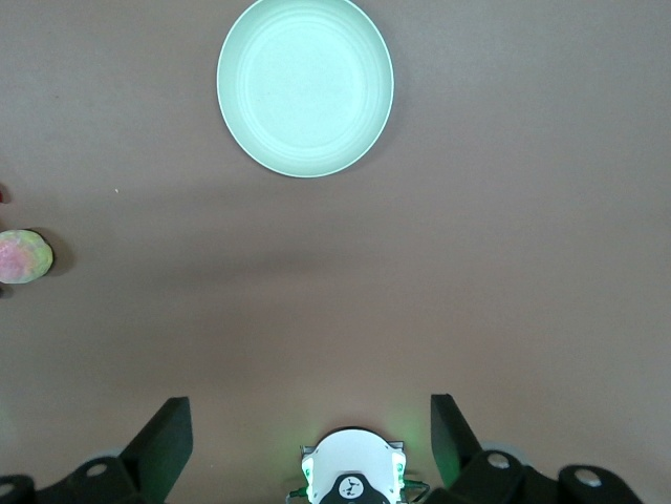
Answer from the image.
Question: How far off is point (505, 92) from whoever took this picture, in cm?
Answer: Approx. 52.8 centimetres

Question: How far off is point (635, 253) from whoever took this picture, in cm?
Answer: Approx. 59.7 centimetres

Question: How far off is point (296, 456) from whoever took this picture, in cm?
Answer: Approx. 74.0 centimetres

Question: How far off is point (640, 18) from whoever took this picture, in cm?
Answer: Approx. 49.7 centimetres

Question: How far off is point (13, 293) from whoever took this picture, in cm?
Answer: Approx. 64.0 centimetres

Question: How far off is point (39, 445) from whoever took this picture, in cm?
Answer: Approx. 74.0 centimetres

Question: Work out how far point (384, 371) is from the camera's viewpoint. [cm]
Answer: Approx. 67.4 centimetres

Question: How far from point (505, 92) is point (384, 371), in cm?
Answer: Approx. 45.4 centimetres

